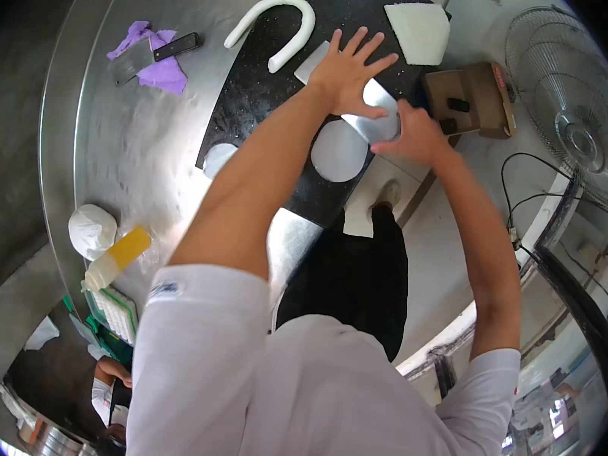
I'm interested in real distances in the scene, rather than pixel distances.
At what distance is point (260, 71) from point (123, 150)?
42.0cm

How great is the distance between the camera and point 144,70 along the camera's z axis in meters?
0.347

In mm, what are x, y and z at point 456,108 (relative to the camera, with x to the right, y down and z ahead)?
(662, -523, 751)

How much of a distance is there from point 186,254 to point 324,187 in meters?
0.325

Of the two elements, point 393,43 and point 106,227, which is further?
point 106,227

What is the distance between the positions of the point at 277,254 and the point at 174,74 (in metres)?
0.483

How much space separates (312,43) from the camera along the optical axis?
31.1 centimetres

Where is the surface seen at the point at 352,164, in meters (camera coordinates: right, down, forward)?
(0.090, -0.116, 0.411)

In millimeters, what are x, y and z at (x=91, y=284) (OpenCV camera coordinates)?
(-503, 127, 369)

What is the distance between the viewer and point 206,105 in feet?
1.303

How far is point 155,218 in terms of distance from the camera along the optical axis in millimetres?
533

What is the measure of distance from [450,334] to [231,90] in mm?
918

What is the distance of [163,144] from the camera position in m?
0.445

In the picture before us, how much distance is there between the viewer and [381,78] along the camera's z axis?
1.070 ft

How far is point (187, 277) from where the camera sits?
134 millimetres

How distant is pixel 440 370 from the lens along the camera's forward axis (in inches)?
24.19

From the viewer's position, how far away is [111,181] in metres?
0.503

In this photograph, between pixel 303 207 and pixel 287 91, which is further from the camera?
pixel 303 207

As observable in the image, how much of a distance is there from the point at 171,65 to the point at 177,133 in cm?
16.4

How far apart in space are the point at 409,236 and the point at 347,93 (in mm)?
842
